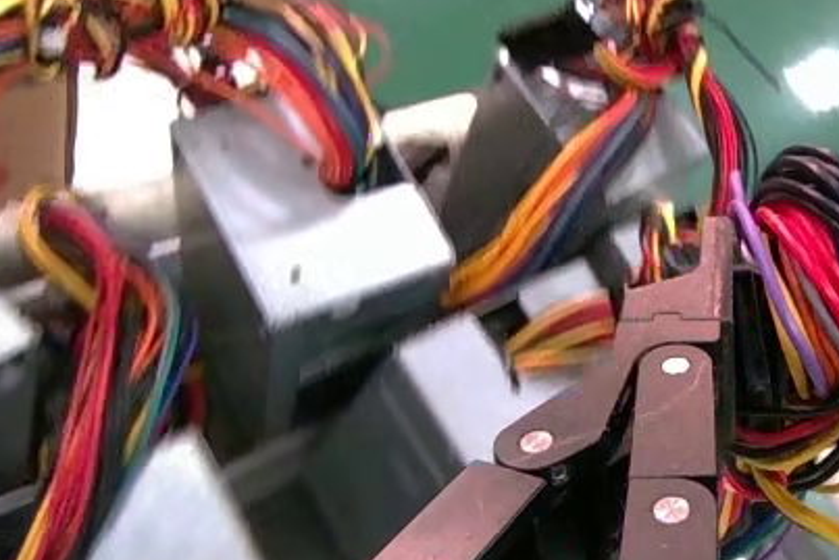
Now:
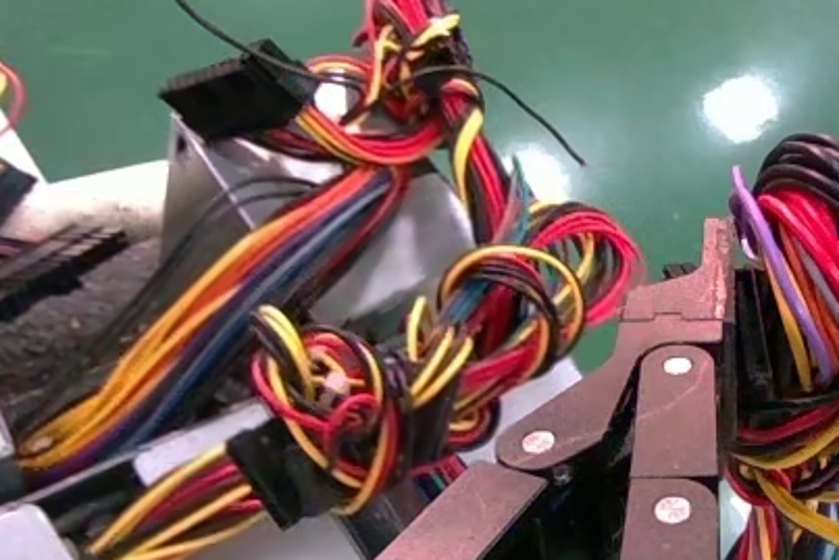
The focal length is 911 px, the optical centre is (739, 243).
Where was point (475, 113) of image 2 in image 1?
[702, 53]
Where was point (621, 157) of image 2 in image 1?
hidden
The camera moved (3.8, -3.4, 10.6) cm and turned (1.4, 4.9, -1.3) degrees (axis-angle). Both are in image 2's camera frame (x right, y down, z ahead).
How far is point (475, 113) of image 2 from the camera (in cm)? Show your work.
Same point in image 1: (702, 53)
Lens distortion: small
With the camera's turn undone = (702, 53) rotated by (-1.4, -4.9, 1.3) degrees = (628, 73)
Shift in x = 628 - 475 = 153 px
Pixels from centre = 628 - 739 = -111 px
Depth = (focal length * move right - pixels from centre * move ahead) / shift = (911 * 3.8 - (-111) * 10.6) / 153 = (3461.8 - (-1176.6)) / 153 = 4638.4 / 153 = 30.3 cm
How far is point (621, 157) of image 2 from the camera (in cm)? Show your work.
Same point in image 1: hidden, so can't triangulate
Estimated depth ~ 201.1 cm
